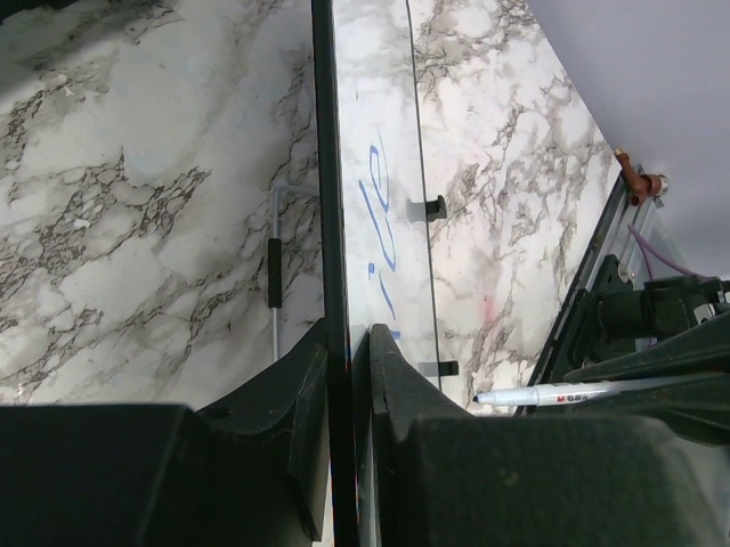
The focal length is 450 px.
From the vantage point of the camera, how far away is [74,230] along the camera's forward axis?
0.889 ft

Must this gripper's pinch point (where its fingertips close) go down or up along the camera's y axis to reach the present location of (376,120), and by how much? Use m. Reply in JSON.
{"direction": "up", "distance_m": 0.083}

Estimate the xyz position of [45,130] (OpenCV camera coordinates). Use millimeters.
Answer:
(-198, -91, 270)

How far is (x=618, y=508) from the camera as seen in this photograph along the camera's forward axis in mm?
30

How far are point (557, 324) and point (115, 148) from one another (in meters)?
0.494

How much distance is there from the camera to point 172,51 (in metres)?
0.324

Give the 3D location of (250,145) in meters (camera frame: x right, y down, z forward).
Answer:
(-0.092, -0.105, 0.348)

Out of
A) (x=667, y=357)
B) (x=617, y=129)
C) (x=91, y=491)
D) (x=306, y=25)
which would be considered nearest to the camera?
(x=91, y=491)

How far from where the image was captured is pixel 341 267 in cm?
11.8

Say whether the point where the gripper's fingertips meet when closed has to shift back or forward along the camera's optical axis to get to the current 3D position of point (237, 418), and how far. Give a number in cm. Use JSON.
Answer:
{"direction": "back", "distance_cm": 7.8}

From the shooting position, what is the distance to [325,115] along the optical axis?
0.401 ft

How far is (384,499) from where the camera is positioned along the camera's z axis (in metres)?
0.060

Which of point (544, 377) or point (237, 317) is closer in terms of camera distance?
point (237, 317)

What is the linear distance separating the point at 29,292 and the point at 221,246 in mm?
117

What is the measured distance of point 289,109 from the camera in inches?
14.72

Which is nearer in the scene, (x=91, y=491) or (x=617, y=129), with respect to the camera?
(x=91, y=491)

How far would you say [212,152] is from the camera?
329mm

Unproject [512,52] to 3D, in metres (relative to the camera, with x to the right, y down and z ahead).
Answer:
(0.193, -0.301, 0.590)

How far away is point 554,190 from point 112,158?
0.518 metres

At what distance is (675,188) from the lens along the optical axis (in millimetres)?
734

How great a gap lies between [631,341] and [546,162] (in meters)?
0.276

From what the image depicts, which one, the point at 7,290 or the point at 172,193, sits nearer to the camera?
the point at 7,290

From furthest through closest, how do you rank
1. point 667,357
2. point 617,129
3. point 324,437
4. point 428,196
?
point 617,129, point 428,196, point 667,357, point 324,437

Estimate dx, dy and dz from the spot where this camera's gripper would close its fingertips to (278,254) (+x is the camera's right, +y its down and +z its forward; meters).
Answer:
(-0.062, -0.037, 0.195)

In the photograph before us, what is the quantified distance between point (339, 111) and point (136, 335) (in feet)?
0.739

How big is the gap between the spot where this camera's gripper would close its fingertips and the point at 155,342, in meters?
0.192

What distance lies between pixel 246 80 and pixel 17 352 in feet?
0.815
